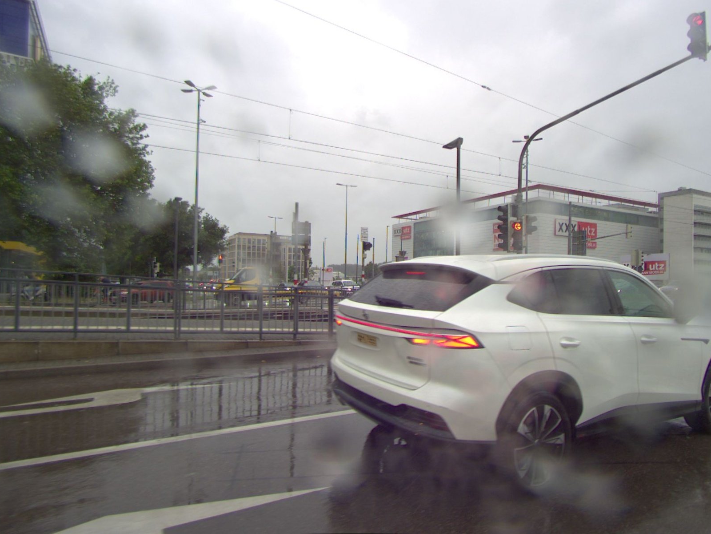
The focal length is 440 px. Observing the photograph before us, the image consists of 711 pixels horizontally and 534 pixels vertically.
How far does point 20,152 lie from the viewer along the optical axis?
2933cm

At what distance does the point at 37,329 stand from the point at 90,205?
1092 inches

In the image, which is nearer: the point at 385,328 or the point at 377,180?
the point at 385,328

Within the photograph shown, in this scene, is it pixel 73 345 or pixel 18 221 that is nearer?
pixel 73 345

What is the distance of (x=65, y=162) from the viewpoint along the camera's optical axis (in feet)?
97.5

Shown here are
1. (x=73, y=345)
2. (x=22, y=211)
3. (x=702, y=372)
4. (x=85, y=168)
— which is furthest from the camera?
(x=85, y=168)

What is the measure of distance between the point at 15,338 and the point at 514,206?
12.1 metres

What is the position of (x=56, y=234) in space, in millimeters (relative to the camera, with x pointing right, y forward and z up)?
(-20395, 30117, 2120)

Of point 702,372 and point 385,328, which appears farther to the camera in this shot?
point 702,372

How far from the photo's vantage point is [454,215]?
415 inches

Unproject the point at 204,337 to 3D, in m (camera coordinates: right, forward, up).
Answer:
(-2.59, 7.53, -1.16)

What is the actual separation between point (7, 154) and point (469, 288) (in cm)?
4343

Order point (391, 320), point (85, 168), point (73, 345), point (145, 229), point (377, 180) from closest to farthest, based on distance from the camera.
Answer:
point (391, 320)
point (73, 345)
point (377, 180)
point (85, 168)
point (145, 229)

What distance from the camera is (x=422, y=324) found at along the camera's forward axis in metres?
2.80

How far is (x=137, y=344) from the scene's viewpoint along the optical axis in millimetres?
6847

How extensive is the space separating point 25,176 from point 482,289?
3760 cm

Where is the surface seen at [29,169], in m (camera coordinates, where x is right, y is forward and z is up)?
(-22.21, 30.13, 6.36)

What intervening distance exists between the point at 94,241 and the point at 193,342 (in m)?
29.3

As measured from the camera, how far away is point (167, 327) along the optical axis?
8353 millimetres

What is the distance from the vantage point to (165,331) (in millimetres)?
7280

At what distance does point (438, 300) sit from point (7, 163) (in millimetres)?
41014

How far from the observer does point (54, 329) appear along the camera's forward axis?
6627mm

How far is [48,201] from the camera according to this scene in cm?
3049
